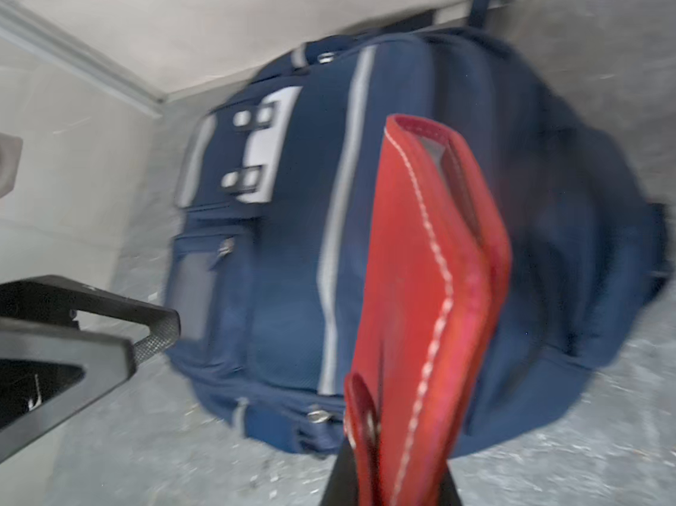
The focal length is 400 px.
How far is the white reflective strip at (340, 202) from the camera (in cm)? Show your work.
Physical size ≈ 21.8 cm
Opposite edges: (319, 393), (357, 61)
Size in the image = √((357 - 319)² + (393 - 61)²) = 334 px
Distance = focal length · physical size / size in the image = 400 · 21.8 / 334 = 26.1 cm
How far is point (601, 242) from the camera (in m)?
0.234
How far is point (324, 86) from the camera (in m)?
0.328
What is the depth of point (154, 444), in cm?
49.9
